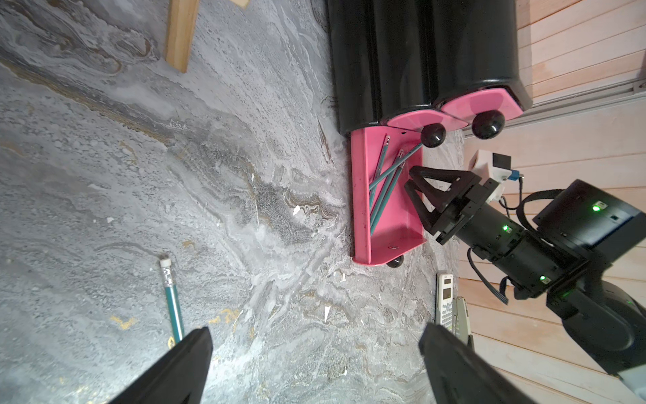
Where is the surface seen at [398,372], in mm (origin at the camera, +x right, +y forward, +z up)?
(145, 404, -280)

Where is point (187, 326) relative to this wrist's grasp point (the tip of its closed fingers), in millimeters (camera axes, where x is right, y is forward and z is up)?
(-105, 86, -40)

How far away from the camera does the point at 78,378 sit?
0.140 meters

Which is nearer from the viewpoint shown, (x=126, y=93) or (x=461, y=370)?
(x=461, y=370)

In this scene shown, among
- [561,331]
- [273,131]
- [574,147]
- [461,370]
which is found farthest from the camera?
[574,147]

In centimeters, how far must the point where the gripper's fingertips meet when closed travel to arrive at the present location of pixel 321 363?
22.6

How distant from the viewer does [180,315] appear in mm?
174

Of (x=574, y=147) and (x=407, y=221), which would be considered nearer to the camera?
(x=407, y=221)

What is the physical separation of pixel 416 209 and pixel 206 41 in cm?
32.8

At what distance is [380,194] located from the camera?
1.139 feet

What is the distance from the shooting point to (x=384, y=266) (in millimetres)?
381

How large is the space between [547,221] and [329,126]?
269 millimetres

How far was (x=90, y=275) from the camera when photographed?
0.145 metres

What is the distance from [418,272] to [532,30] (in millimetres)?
511

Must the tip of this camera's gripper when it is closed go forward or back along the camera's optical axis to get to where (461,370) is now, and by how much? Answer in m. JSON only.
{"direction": "back", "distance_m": 0.028}

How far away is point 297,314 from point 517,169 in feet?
2.448

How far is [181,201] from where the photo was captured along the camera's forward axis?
0.180 m

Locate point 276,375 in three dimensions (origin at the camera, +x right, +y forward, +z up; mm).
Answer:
(-43, 235, -166)

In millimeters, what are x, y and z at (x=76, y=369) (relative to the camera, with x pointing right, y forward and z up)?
(-150, 139, -95)

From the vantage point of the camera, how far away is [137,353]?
160 mm

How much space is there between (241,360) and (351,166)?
251mm

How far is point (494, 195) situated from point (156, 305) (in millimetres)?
363

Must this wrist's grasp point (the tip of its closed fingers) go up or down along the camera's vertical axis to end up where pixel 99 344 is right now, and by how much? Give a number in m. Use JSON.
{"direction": "down", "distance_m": 0.034}

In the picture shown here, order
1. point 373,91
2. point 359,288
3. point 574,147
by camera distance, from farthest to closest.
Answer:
point 574,147, point 359,288, point 373,91

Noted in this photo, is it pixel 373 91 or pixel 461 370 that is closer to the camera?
pixel 461 370

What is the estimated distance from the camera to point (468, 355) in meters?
0.070

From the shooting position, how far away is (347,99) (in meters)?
0.282
